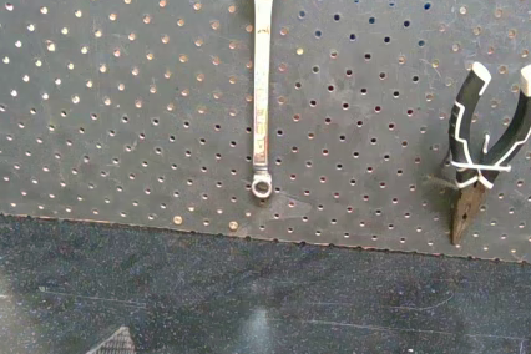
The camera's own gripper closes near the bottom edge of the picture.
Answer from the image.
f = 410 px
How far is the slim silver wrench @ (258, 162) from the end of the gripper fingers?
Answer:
25.9 cm.
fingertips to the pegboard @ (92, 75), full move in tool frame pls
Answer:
19.8 cm left, 1.9 cm up and 24.8 cm forward.
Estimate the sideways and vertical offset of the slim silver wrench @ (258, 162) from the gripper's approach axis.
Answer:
6.8 cm left and 5.1 cm down.
